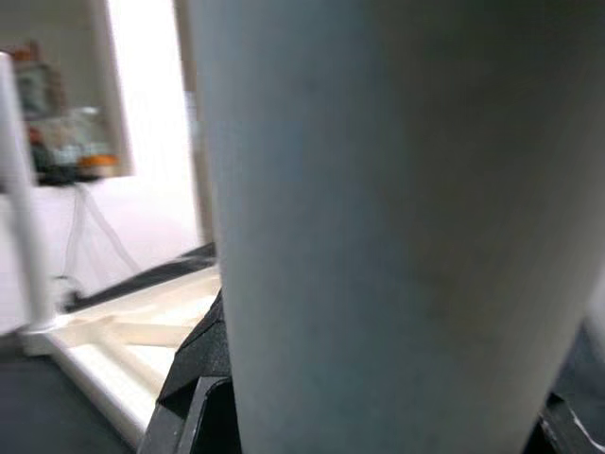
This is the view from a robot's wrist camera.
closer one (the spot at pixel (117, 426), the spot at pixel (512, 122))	The spot at pixel (512, 122).
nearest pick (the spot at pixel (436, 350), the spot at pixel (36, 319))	The spot at pixel (436, 350).
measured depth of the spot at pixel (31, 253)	53 cm.
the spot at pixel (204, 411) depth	6 cm.
